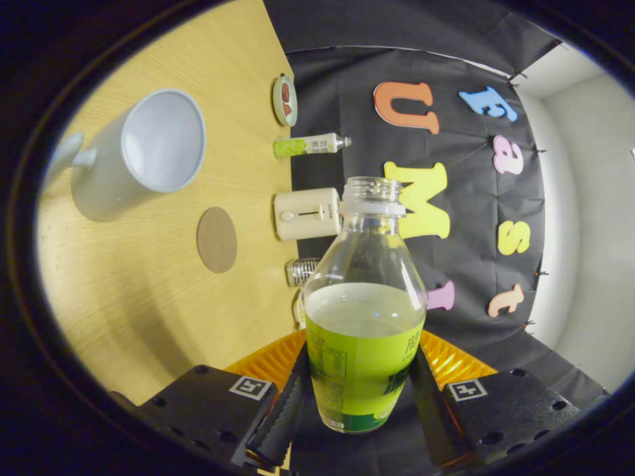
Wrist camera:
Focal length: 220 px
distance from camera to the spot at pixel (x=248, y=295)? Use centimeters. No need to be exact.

42 cm

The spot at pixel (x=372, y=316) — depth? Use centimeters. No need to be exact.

9 cm

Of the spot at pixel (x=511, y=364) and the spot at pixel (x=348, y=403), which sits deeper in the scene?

the spot at pixel (x=511, y=364)

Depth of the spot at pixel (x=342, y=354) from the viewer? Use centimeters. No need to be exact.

9 cm

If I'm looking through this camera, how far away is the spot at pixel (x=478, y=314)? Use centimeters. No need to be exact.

86 cm

